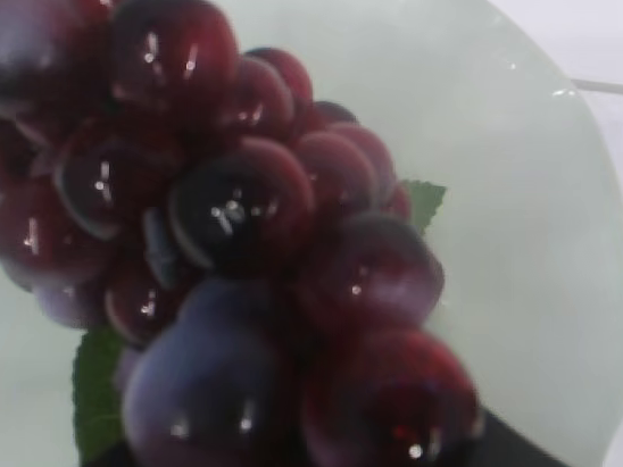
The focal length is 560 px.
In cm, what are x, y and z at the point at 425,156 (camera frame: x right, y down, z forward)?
(4.4, -3.0, 21.5)

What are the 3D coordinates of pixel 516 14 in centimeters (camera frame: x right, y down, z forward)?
(9.3, -10.0, 25.3)

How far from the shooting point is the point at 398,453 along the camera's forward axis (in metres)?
0.064

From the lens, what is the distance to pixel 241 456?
0.219 feet

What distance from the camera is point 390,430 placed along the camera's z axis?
6.4cm

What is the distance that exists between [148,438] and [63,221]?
4.0 centimetres

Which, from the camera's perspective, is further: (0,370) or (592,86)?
(592,86)

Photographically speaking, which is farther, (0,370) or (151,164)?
(0,370)

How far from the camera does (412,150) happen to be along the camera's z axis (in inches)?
8.45

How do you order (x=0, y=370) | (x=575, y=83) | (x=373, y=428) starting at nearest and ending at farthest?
(x=373, y=428)
(x=0, y=370)
(x=575, y=83)

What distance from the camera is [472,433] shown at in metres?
0.075

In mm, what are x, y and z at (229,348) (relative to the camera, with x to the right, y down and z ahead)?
(-10, 14, 71)

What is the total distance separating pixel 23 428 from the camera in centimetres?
18.8

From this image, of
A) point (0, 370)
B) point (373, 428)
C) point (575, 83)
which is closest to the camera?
point (373, 428)

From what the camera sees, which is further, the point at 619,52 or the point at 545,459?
the point at 619,52

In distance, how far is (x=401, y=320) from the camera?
0.264ft

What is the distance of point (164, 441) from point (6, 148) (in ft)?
0.205

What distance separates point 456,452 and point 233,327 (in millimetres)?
32

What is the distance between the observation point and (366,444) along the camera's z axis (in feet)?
0.210

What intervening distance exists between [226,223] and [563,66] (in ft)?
0.742

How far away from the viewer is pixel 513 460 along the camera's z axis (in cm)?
7.0

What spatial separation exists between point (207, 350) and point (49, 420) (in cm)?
14.7
